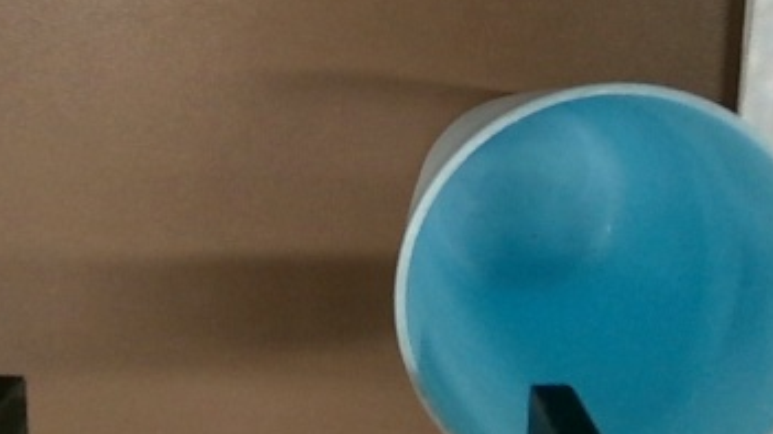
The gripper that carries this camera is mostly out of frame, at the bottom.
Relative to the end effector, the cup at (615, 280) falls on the right.
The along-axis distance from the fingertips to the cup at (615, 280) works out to 5.5 centimeters.
